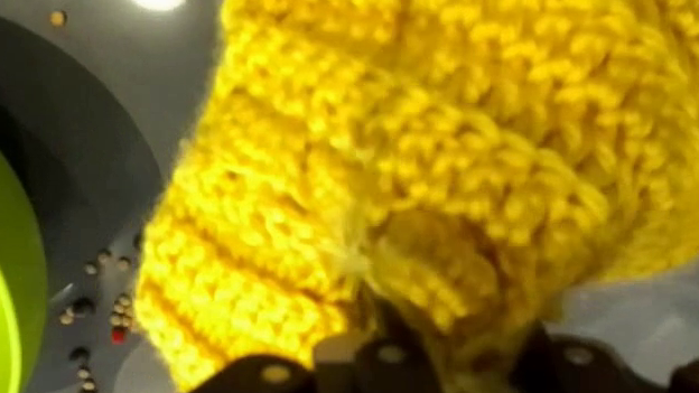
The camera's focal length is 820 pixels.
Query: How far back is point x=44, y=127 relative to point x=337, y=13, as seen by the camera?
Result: 19.3 centimeters
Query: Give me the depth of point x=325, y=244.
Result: 13.9 centimeters
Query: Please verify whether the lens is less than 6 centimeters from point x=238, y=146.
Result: no
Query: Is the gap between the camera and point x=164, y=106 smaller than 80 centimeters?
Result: yes
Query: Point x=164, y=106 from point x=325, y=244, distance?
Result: 20.9 centimeters
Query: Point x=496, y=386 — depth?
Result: 13.4 centimeters
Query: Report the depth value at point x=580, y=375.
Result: 12.5 centimeters
